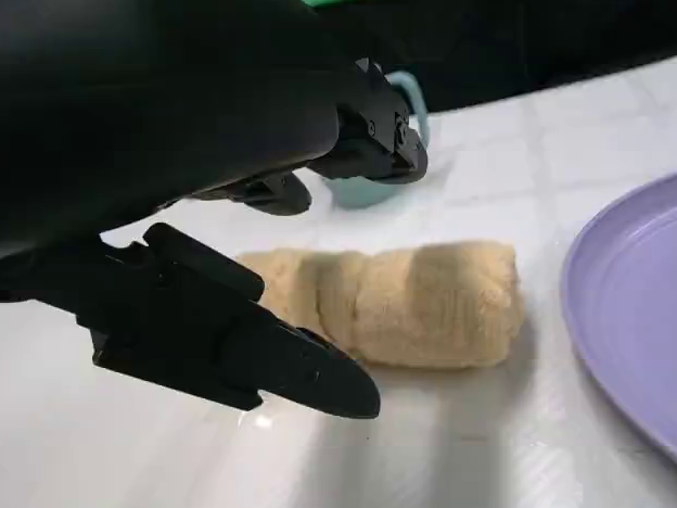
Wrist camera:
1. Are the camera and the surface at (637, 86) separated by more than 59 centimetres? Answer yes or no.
no
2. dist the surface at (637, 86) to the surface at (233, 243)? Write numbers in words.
thirty-nine centimetres
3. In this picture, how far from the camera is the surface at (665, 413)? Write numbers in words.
sixteen centimetres
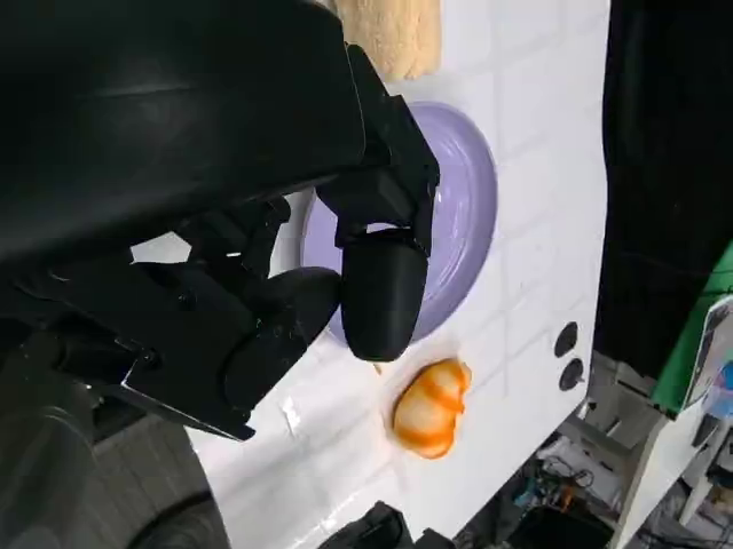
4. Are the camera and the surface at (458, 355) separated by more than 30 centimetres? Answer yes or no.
yes
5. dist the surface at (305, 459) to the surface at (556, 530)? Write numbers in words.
two hundred fourteen centimetres
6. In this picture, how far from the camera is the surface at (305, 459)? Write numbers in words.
thirty-nine centimetres
